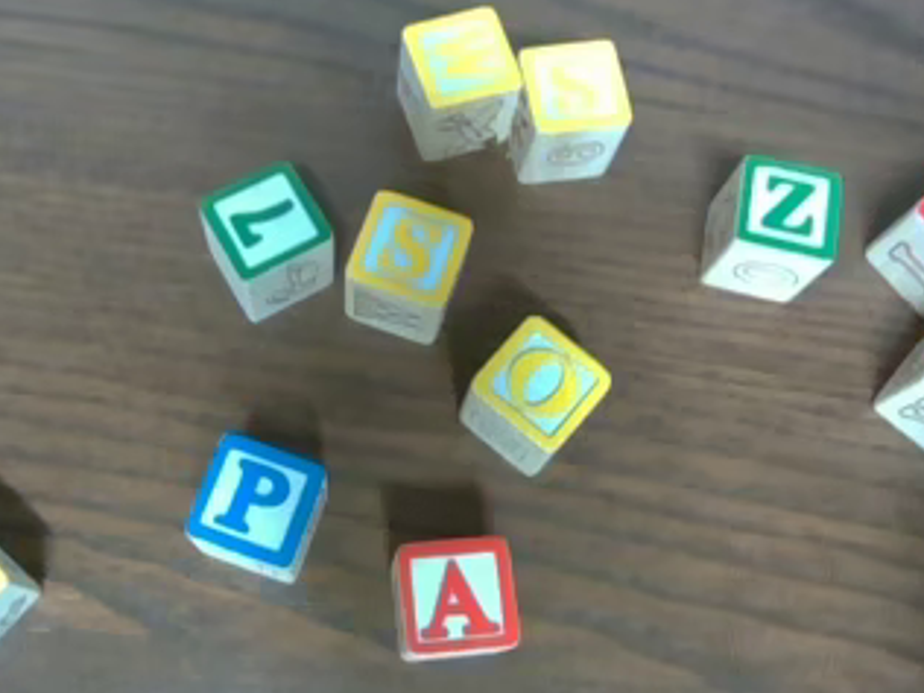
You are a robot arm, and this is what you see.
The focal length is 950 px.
Looking at the yellow block near (x=571, y=77), how wide is it?
[A] 1.8 cm
[B] 3.0 cm
Answer: [B] 3.0 cm
Find the true width of the blue-faced cube near (x=252, y=521).
[A] 3.1 cm
[B] 1.5 cm
[C] 4.5 cm
[D] 2.1 cm
Answer: [A] 3.1 cm
What is the direct line distance between the yellow block near (x=571, y=77) and the yellow cube near (x=416, y=235)?
[A] 46.2 cm
[B] 13.4 cm
[C] 7.2 cm
[D] 24.9 cm
Answer: [C] 7.2 cm
Width across the yellow cube near (x=416, y=235), please.
[A] 8.0 cm
[B] 4.9 cm
[C] 3.0 cm
[D] 13.2 cm
Answer: [C] 3.0 cm
For this image, determine the depth of the yellow cube near (x=416, y=235).
[A] 59.1 cm
[B] 27.2 cm
Answer: [B] 27.2 cm
